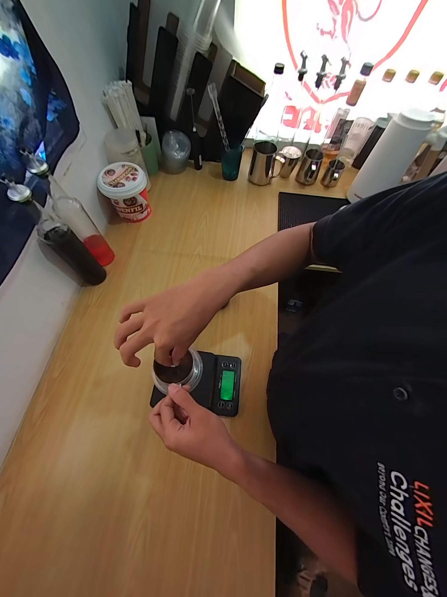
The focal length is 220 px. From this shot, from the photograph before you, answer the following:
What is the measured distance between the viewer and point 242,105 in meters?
0.690

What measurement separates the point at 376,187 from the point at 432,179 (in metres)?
0.656

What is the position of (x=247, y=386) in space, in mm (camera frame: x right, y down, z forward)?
(58, 210, 534)

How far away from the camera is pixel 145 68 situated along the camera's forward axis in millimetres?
707

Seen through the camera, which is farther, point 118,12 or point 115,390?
point 118,12

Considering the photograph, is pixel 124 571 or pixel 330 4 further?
pixel 330 4

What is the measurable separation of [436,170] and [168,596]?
1.361 metres

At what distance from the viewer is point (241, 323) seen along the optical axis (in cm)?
60.5

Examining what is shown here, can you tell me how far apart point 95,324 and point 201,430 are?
42.5 centimetres

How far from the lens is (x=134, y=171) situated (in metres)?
0.649

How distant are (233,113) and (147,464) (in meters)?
0.975

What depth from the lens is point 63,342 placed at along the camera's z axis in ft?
1.776

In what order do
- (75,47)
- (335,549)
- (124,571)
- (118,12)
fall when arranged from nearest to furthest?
(335,549), (124,571), (75,47), (118,12)

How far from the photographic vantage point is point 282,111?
31.10 inches

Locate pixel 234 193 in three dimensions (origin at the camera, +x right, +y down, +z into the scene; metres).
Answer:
(0.038, -0.366, 0.786)

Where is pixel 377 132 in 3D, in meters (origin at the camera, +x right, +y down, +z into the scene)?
(0.537, -0.577, 0.782)

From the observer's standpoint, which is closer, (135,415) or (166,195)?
(135,415)

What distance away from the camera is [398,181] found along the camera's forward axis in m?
0.742

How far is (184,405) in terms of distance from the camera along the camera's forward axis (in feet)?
1.063

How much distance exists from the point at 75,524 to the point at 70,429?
16.1 cm

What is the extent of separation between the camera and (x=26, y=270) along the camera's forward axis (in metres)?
0.489

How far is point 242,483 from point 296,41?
1.025m

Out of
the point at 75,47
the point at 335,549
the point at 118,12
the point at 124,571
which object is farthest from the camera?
the point at 118,12
